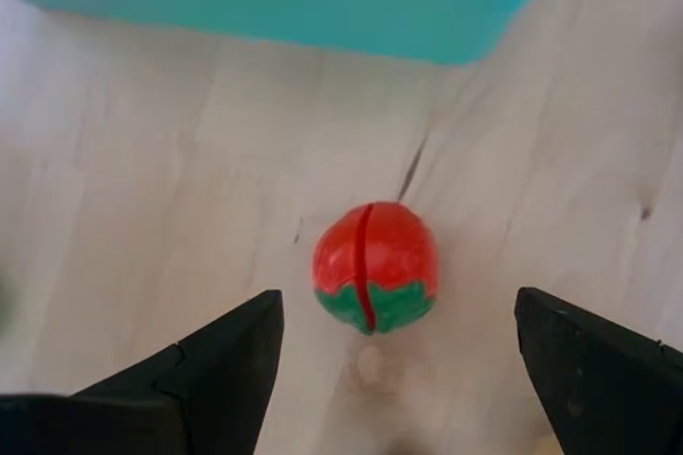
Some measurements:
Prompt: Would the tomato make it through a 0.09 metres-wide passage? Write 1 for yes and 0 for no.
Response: 1

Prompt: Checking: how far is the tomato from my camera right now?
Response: 0.126 metres

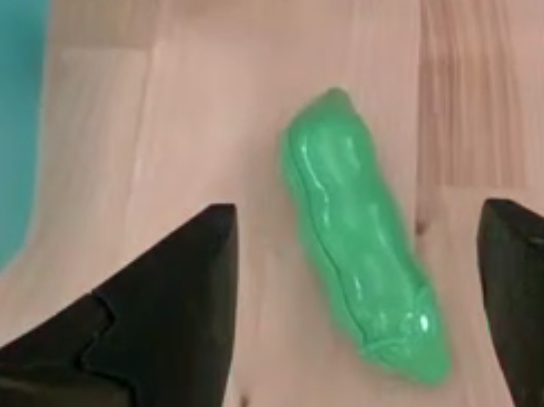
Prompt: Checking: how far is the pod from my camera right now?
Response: 0.197 metres

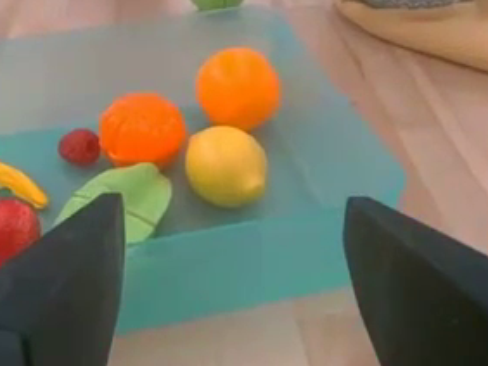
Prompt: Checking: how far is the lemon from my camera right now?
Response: 0.297 metres

